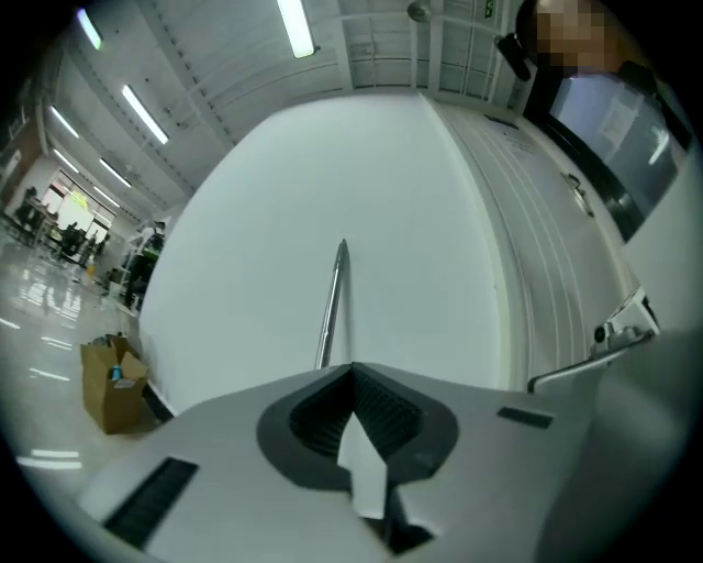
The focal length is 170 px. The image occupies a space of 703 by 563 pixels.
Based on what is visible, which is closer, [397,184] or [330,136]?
[397,184]

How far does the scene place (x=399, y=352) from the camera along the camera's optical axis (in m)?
0.291

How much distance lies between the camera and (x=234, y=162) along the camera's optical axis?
771 mm

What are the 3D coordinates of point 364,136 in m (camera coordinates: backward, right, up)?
(-0.645, 0.061, 0.699)

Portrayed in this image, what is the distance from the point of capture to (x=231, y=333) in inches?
13.83

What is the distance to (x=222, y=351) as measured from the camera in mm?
337

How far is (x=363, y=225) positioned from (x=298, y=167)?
0.447m

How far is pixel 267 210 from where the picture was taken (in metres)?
0.502

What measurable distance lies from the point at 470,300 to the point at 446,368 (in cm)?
14.9

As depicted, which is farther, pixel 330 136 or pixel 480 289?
pixel 330 136

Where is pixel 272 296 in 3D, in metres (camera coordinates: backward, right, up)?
(-0.374, -0.188, -0.034)

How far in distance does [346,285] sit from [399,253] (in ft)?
0.470

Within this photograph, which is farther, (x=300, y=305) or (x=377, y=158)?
(x=377, y=158)

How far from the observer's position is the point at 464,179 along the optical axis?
45.6 centimetres

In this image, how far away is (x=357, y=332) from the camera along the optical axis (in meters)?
0.317

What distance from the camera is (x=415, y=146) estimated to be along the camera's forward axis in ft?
1.863

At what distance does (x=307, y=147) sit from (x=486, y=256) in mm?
870

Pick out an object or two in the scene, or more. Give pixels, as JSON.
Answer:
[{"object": "green sign", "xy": [489, 9]}]
